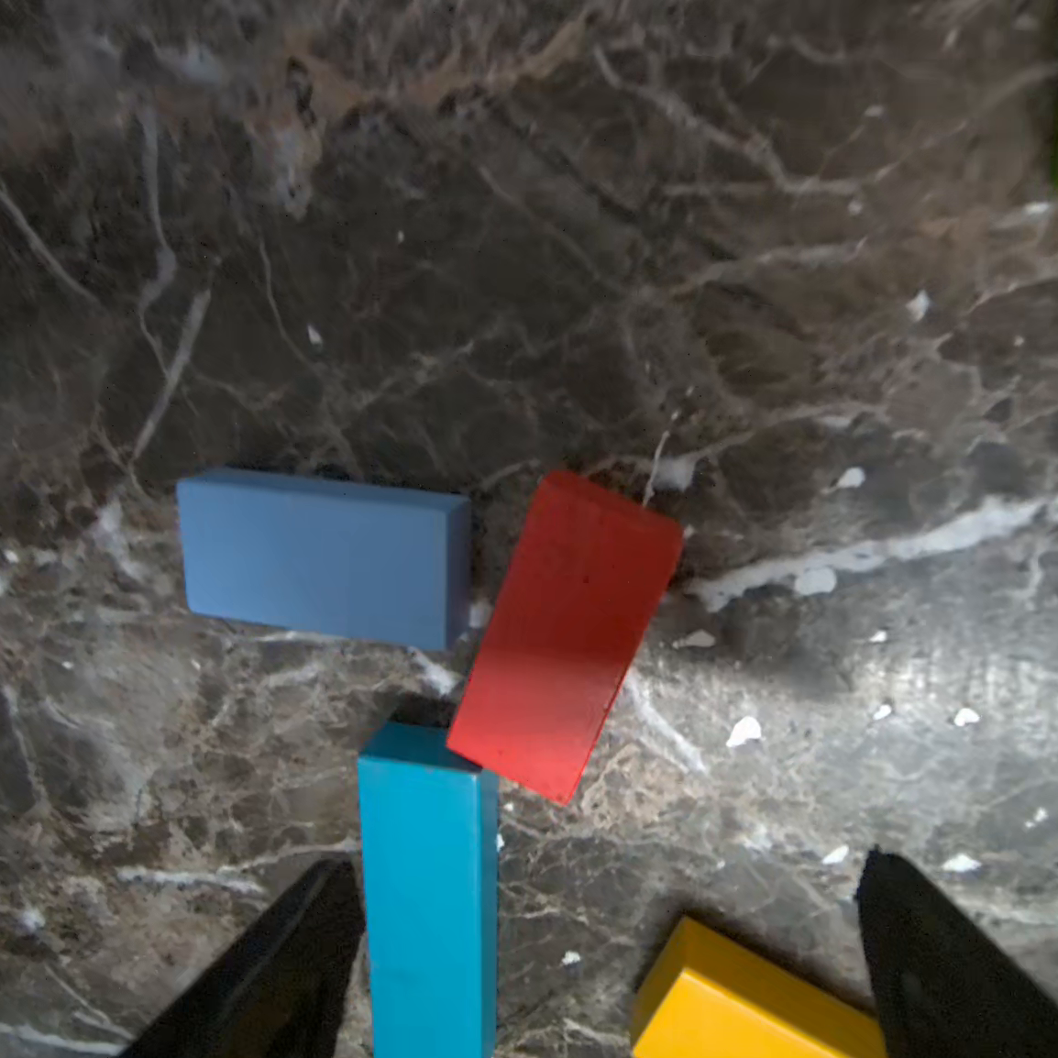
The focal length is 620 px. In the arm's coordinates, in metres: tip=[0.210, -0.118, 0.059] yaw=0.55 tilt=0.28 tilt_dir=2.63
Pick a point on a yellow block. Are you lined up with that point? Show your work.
Yellow block: at (758, 1029)
Going straight down, the gripper lands at: (629, 719)
Error right in the picture ≈ 0.031 m
Error up in the picture ≈ -0.064 m
Picture right, in the arm's axes = (cos(yaw), sin(yaw)) = (cos(0.55), sin(0.55)) = (0.853, 0.523)
Picture up, in the arm's axes = (-sin(yaw), cos(yaw)) = (-0.523, 0.853)
Move = error right × picture right + error up × picture up = 0.031 × (0.853, 0.523) + (-0.064) × (-0.523, 0.853) = (0.060, -0.038) m
Target = tip + move = (0.210, -0.118) + (0.060, -0.038) = (0.270, -0.156) m
Length of the move = √(0.060² + (-0.038)²) = 0.071 m
Lined up (within 0.02 m)? 0.071 ≥ 0.02, so no
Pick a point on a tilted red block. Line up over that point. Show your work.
Tilted red block: at (567, 633)
Going straight down, the gripper lands at: (629, 719)
Error right in the picture ≈ -0.012 m
Error up in the picture ≈ 0.025 m
Picture right, in the arm's axes = (cos(yaw), sin(yaw)) = (cos(0.55), sin(0.55)) = (0.853, 0.523)
Picture up, in the arm's axes = (-sin(yaw), cos(yaw)) = (-0.523, 0.853)
Move = error right × picture right + error up × picture up = -0.012 × (0.853, 0.523) + 0.025 × (-0.523, 0.853) = (-0.023, 0.015) m
Target = tip + move = (0.210, -0.118) + (-0.023, 0.015) = (0.187, -0.103) m
Length of the move = √((-0.023)² + 0.015²) = 0.027 m
Lined up already (within 0.02 m)? 0.027 ≥ 0.02, so no
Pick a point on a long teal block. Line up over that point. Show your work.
Long teal block: at (430, 904)
Going straight down, the gripper lands at: (629, 719)
Error right in the picture ≈ -0.046 m
Error up in the picture ≈ -0.042 m
Picture right, in the arm's axes = (cos(yaw), sin(yaw)) = (cos(0.55), sin(0.55)) = (0.853, 0.523)
Picture up, in the arm's axes = (-sin(yaw), cos(yaw)) = (-0.523, 0.853)
Move = error right × picture right + error up × picture up = -0.046 × (0.853, 0.523) + (-0.042) × (-0.523, 0.853) = (-0.017, -0.060) m
Target = tip + move = (0.210, -0.118) + (-0.017, -0.060) = (0.193, -0.178) m
Length of the move = √((-0.017)² + (-0.060)²) = 0.062 m
Lined up already (within 0.02 m)? 0.062 ≥ 0.02, so no
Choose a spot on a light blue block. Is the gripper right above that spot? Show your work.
Light blue block: at (320, 558)
Going straight down, the gripper lands at: (629, 719)
Error right in the picture ≈ -0.063 m
Error up in the picture ≈ 0.037 m
Picture right, in the arm's axes = (cos(yaw), sin(yaw)) = (cos(0.55), sin(0.55)) = (0.853, 0.523)
Picture up, in the arm's axes = (-sin(yaw), cos(yaw)) = (-0.523, 0.853)
Move = error right × picture right + error up × picture up = -0.063 × (0.853, 0.523) + 0.037 × (-0.523, 0.853) = (-0.073, -0.001) m
Target = tip + move = (0.210, -0.118) + (-0.073, -0.001) = (0.137, -0.119) m
Length of the move = √((-0.073)² + (-0.001)²) = 0.073 m
Lined up (within 0.02 m)? 0.073 ≥ 0.02, so no
